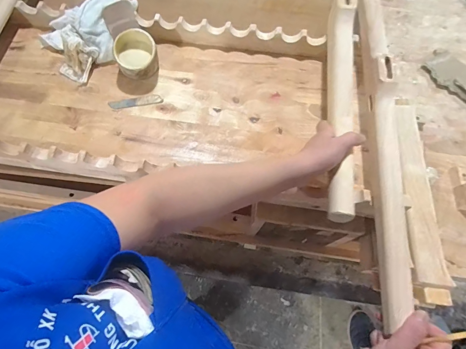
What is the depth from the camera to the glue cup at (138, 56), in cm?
60.3
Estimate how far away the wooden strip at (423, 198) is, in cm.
56.5
